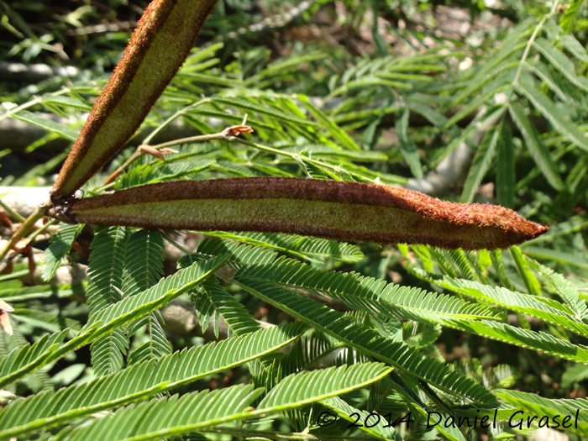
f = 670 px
Please tell me whether the thin twig at <198, 139> or the green leaflet at <365, 339> is farther from the camera.
Answer: The thin twig
the depth at the seed pod at <307, 211>?
Answer: 13.7 cm
Size comparison between the seed pod at <307, 211> and the green leaflet at <365, 339>, please. Which is bigger?
Answer: The seed pod
